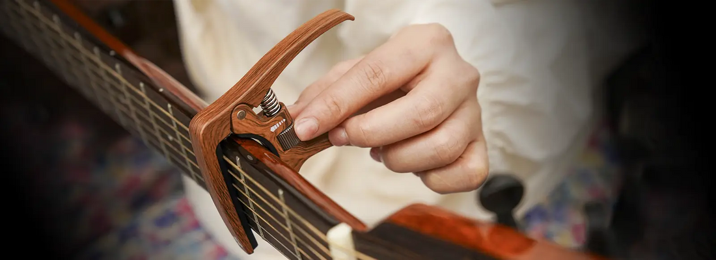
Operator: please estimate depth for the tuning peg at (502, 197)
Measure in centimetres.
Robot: The camera is 33.6 cm from the tuning peg at (502, 197).
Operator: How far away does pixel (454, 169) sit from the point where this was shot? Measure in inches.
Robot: 11.8 in.
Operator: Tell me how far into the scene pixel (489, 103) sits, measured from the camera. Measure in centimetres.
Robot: Close to 39.6 cm.
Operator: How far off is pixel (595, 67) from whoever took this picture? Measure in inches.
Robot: The camera is 18.4 in from pixel (595, 67).
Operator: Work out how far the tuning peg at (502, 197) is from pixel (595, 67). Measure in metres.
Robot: Just about 0.174 m.
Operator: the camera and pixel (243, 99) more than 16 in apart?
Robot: Nope
